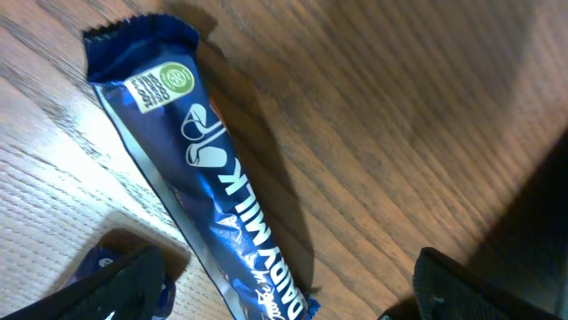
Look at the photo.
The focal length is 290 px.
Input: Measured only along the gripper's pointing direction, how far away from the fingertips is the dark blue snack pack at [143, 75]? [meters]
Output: 0.010 m
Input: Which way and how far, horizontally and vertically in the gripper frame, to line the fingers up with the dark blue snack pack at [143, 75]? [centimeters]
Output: left 3.8 cm / up 5.9 cm
